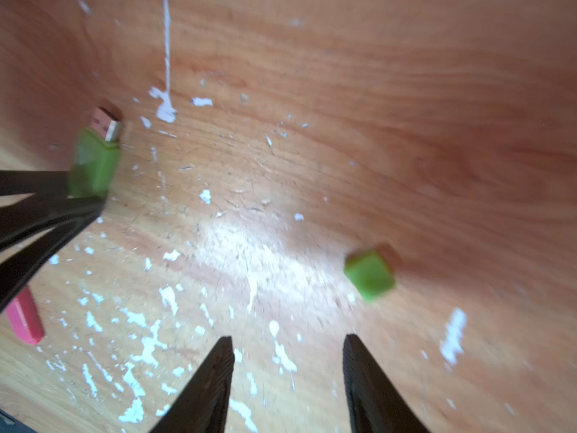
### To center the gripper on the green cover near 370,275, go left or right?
Right.

